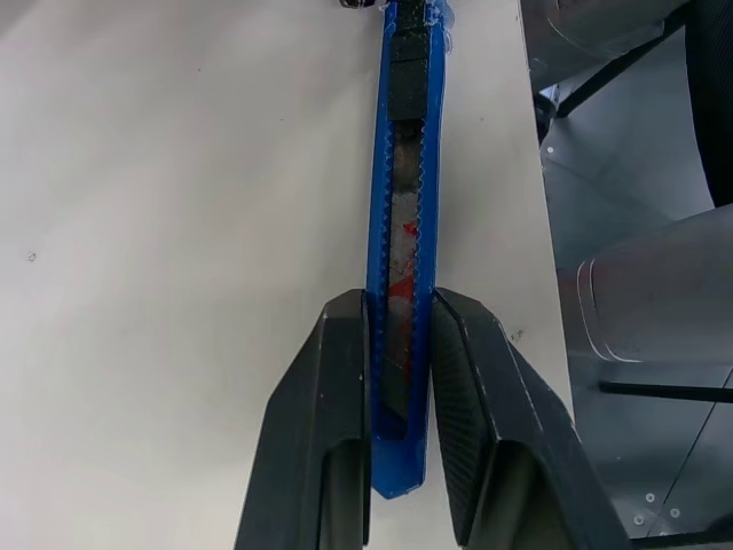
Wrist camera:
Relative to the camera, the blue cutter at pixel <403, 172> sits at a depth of 4 inches.
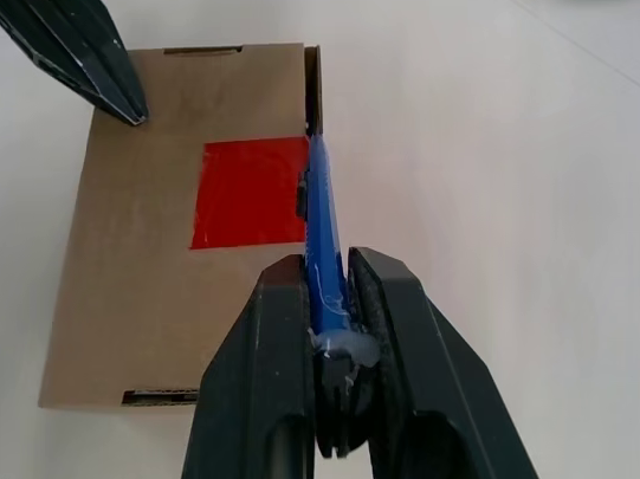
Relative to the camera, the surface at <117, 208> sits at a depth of 6 inches.
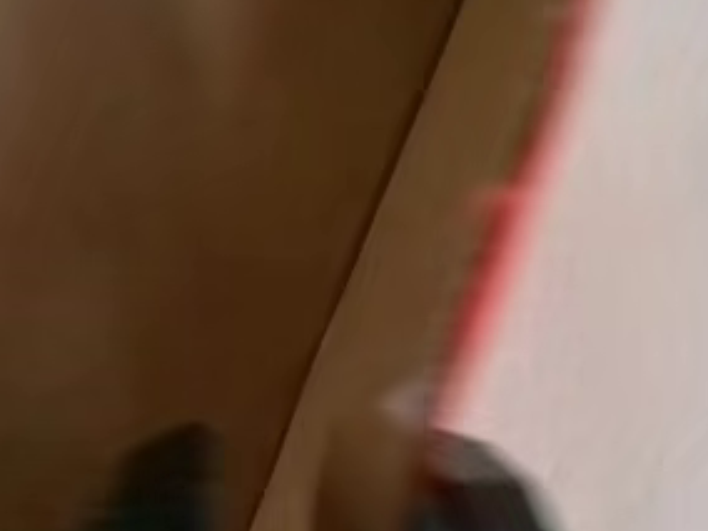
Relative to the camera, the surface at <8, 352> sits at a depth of 4 inches.
